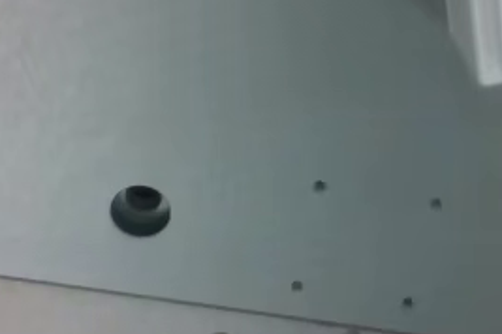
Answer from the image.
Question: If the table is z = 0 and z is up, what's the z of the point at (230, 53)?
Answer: It's 0.0 cm up.

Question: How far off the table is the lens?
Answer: The camera is at 30.7 cm.

